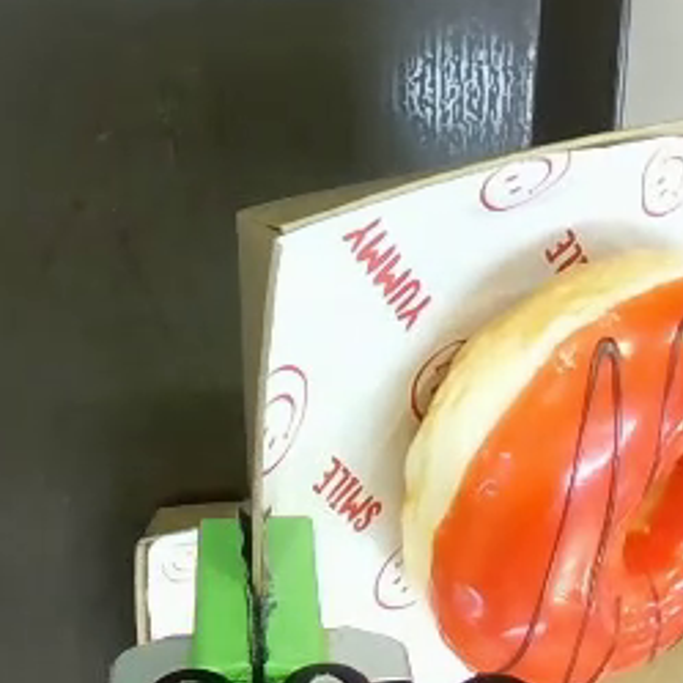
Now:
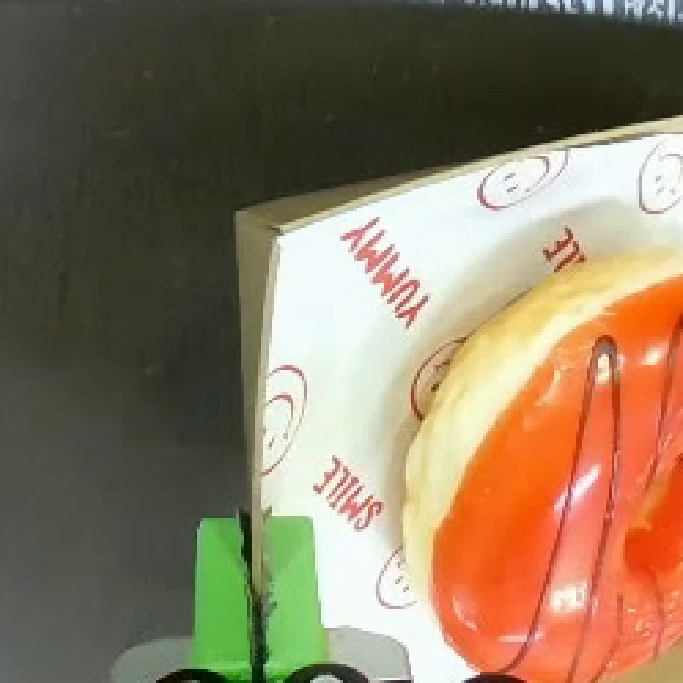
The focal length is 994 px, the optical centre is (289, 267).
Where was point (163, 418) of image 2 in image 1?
[111, 183]
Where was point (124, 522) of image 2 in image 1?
[72, 285]
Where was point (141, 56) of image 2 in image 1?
out of view
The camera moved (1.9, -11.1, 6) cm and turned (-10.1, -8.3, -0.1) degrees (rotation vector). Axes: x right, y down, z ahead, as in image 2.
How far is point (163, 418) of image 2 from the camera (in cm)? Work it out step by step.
In image 1: (111, 183)
Lens distortion: small
Without the rotation = (111, 183) rotated by (10.1, 8.3, 0.1) degrees = (254, 4)
Shift in y = 4 - 418 = -414 px
Pixels from centre = 4 - 267 = -263 px
Depth = (focal length * move down - pixels from centre * move ahead) / shift = (994 * (-11.1) - (-263) * 6) / (-414) = (-11033.4 - (-1578)) / (-414) = -9455.4 / (-414) = 22.8 cm
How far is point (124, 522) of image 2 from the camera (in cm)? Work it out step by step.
In image 1: (72, 285)
Lens distortion: too large to triangulate
Depth ≈ 24.1 cm
